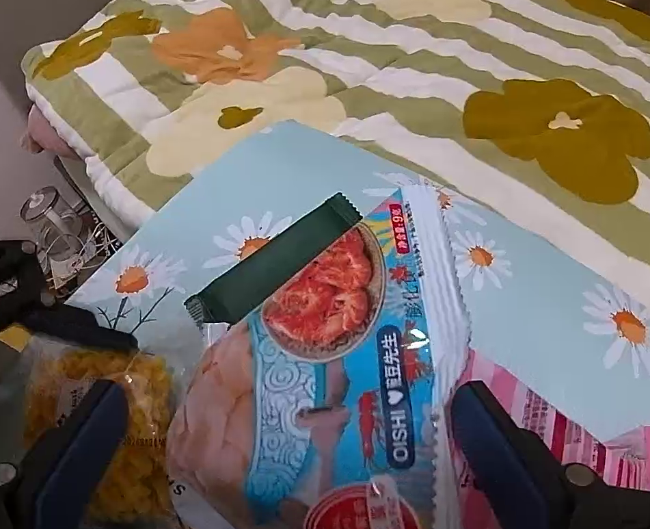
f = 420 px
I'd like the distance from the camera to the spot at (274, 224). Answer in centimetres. 22.9
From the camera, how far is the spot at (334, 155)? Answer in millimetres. 251
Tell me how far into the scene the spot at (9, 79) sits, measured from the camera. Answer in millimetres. 727
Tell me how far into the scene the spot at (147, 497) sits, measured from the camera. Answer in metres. 0.134
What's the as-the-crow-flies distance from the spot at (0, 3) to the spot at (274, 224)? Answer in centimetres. 100.0
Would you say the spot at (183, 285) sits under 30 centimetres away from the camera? Yes.
